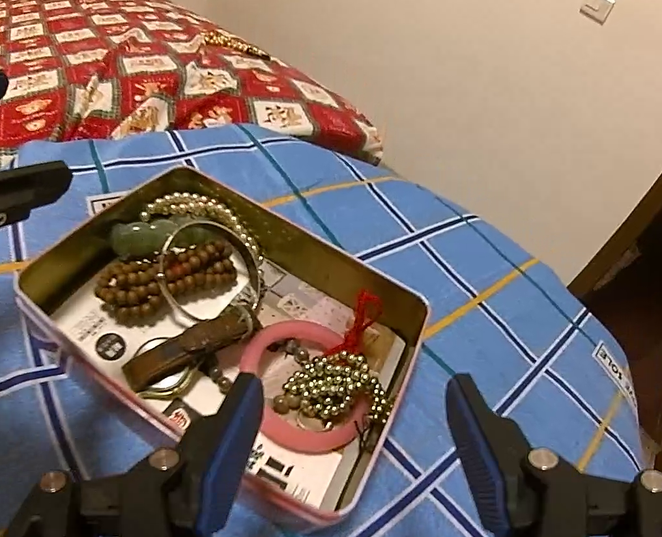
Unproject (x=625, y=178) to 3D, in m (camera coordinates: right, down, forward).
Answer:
(0.874, -0.280, 0.931)

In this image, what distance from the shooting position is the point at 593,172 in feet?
3.28

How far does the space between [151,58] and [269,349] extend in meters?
0.48

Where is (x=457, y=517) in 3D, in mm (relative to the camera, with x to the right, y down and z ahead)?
(69, 139, 183)

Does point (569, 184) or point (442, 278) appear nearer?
point (442, 278)

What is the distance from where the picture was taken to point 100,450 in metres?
0.16

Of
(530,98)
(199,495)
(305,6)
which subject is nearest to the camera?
(199,495)

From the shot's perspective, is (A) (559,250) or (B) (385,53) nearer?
(A) (559,250)

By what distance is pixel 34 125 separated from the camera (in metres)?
0.30

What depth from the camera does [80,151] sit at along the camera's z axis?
0.27 meters

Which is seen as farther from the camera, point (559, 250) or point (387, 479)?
point (559, 250)

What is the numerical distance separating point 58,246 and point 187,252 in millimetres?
80

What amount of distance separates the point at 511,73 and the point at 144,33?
3.435 feet

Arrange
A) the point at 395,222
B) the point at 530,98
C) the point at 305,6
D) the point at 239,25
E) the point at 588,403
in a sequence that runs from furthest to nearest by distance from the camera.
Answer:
the point at 239,25 → the point at 305,6 → the point at 530,98 → the point at 395,222 → the point at 588,403

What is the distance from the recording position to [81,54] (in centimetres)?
45.5

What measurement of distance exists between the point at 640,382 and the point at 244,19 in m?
2.71

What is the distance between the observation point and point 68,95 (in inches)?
13.29

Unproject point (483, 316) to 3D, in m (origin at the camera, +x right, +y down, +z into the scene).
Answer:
(0.123, 0.039, 0.305)

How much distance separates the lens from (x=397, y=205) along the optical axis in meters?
0.37

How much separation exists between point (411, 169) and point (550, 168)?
0.53 meters

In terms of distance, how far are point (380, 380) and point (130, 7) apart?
1013mm

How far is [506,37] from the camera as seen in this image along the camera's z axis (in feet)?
3.36

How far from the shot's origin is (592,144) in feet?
3.19
